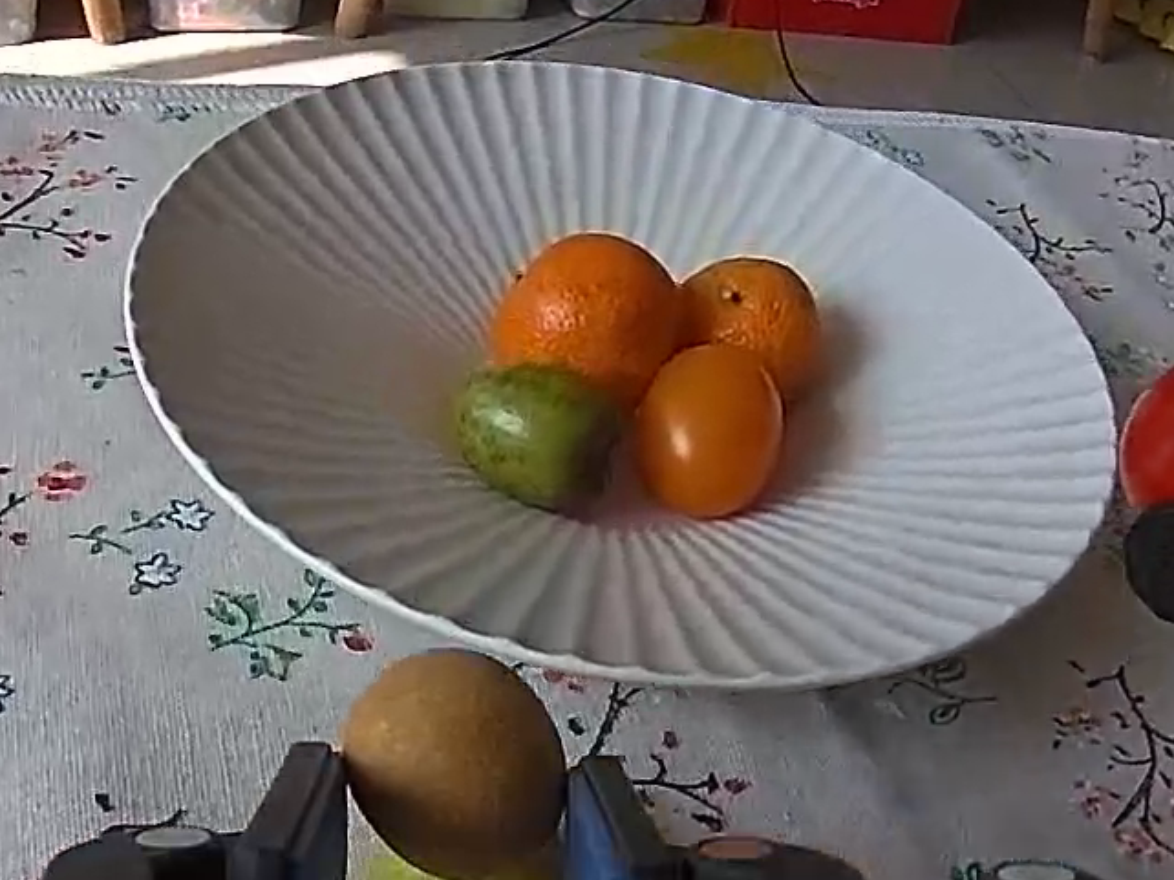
Q1. Taking image rows numbered from the bottom, is the row of the green fruit near (536,434) minus the row of the brown kiwi near (454,763) positive or negative?
A: negative
B: positive
A1. B

Q2. Suppose the image is cut down the middle and the two halves trade places. Would the part of the white ribbed plate near (295,242) then sit in the left-hand half?
A: no
B: yes
A2. A

Q3. If two balls were rolled at equal speed straight from the camera, one to the brown kiwi near (454,763) and one to the green fruit near (536,434), which object would be hit later, the brown kiwi near (454,763) or the green fruit near (536,434)?
A: the brown kiwi
B: the green fruit
A3. B

